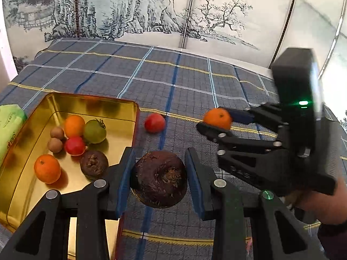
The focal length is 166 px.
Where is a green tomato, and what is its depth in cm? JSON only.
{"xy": [94, 131], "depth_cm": 23.2}
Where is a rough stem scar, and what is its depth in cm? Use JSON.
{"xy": [172, 176], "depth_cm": 9.5}
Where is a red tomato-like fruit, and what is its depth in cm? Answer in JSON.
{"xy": [75, 145], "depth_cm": 21.2}
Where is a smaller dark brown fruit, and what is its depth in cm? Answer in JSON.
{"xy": [93, 164], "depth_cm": 19.5}
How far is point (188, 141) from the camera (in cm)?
27.8
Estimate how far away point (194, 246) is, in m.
0.15
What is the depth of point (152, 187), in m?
0.09
